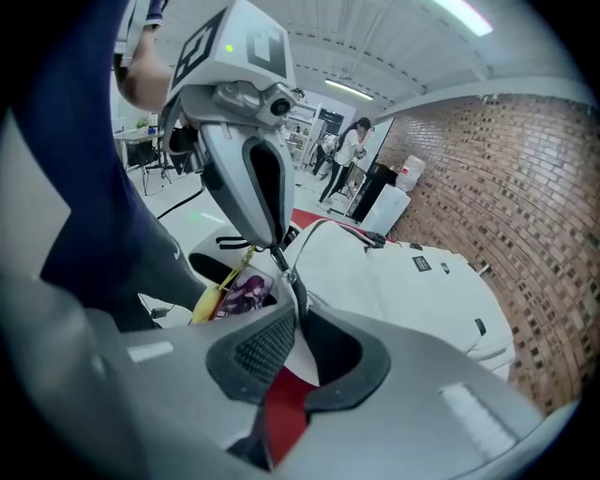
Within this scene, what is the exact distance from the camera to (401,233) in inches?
63.75

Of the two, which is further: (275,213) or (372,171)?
(372,171)

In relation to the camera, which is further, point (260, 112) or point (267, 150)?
point (267, 150)

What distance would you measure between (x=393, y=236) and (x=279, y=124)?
2.086m

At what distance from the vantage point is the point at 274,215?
5.11 inches

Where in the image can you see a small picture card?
(247, 289)

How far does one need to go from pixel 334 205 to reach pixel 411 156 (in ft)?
5.068

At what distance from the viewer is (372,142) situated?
6.209ft

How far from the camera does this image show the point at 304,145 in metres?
3.689

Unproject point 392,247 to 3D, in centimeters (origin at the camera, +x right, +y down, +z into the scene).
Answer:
(22.6, 2.8, 32.4)

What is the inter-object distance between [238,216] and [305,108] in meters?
4.907

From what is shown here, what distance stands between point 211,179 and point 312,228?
18.3 cm

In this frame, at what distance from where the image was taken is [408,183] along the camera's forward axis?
1431 millimetres

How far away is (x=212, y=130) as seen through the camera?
0.071m

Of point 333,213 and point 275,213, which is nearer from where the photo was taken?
point 275,213

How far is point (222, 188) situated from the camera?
0.089m

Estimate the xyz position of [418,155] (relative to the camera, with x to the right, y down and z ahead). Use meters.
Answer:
(1.682, -1.179, 1.555)

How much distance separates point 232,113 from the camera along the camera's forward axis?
79 mm
